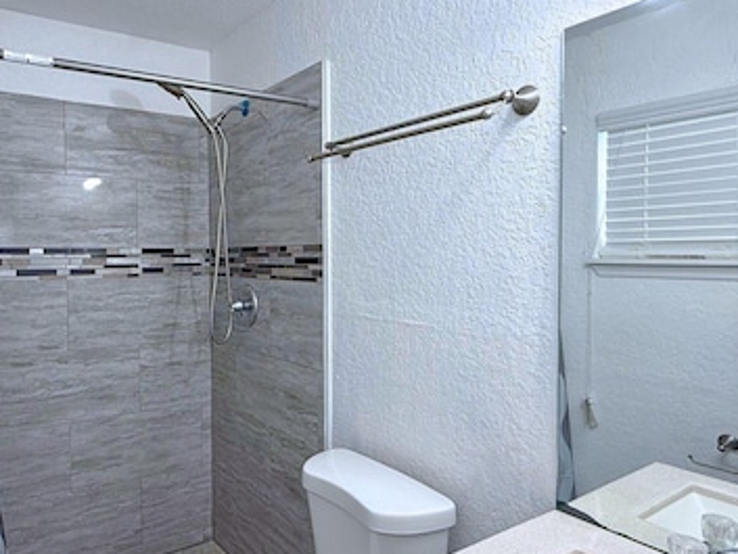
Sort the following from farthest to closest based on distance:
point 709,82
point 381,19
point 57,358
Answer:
1. point 57,358
2. point 381,19
3. point 709,82

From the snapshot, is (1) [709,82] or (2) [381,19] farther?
(2) [381,19]

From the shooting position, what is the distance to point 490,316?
1363 mm

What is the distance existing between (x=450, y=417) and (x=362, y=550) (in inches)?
16.0

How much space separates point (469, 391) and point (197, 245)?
152 centimetres

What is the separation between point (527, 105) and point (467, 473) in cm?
89

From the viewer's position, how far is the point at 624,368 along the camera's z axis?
4.00 feet

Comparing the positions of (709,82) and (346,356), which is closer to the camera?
(709,82)

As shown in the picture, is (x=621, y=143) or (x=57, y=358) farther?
(x=57, y=358)

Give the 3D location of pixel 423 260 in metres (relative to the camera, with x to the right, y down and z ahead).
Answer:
(0.13, -0.04, 1.50)

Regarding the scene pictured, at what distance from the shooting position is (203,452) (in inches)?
96.7

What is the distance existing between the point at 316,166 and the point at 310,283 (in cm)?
40

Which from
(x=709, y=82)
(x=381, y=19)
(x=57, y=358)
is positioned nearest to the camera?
(x=709, y=82)

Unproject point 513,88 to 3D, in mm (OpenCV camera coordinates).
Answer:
(312, -432, 1314)

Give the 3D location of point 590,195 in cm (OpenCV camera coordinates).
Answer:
(44, -17, 122)

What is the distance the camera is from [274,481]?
2.04 metres

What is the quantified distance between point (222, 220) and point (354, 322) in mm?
865

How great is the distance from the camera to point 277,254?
2.02 meters

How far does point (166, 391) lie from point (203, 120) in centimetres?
123

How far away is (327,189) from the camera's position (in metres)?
1.78

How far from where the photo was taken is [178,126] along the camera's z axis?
231 centimetres

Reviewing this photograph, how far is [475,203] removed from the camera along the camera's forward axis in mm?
1384

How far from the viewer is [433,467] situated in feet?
4.89
